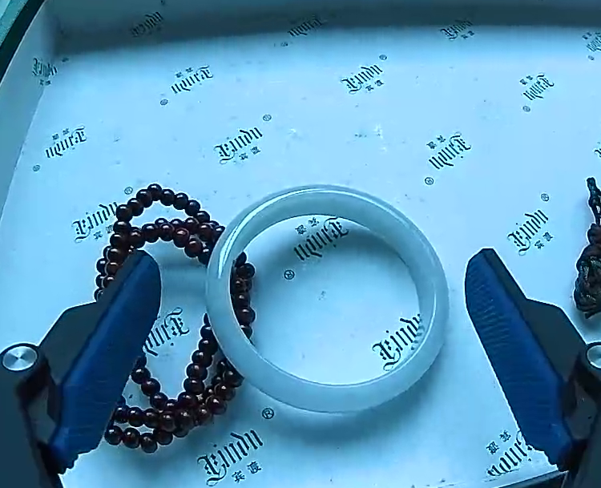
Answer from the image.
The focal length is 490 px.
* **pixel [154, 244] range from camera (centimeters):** 16.0
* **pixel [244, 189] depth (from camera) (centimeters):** 17.1
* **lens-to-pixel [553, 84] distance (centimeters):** 19.1
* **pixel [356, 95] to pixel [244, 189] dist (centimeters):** 6.1
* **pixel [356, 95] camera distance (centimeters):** 19.1
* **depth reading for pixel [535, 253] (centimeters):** 15.5
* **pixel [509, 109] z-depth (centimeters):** 18.5
